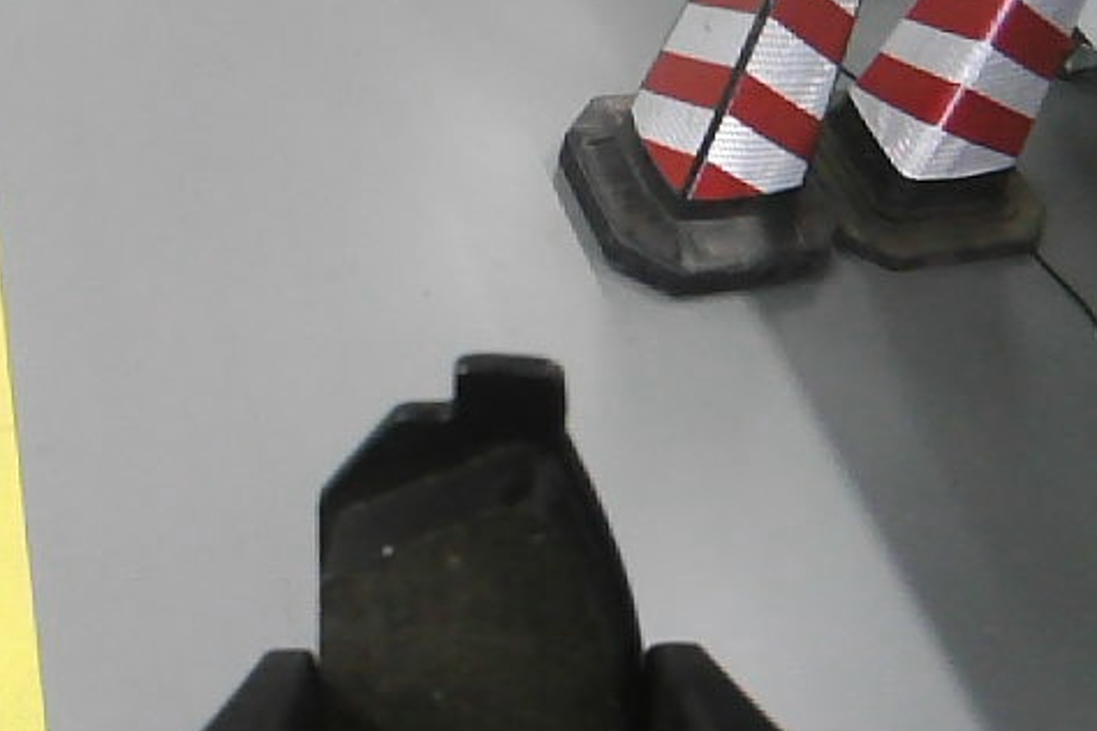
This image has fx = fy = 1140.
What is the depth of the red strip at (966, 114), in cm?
164.7
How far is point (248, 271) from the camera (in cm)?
150.0
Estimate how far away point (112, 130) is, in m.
1.609
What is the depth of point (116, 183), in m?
1.551
